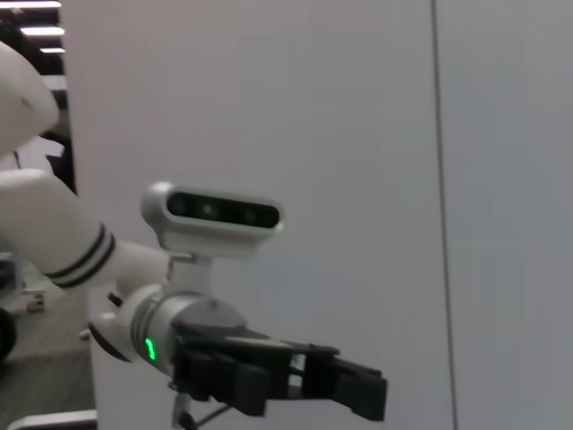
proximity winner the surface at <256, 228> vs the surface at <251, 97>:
the surface at <256, 228>
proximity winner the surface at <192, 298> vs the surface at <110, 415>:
the surface at <192, 298>
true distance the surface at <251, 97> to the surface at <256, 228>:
28.2cm
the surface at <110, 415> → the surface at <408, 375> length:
38.5cm
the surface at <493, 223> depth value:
87.7cm
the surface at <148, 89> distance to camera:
84.1cm
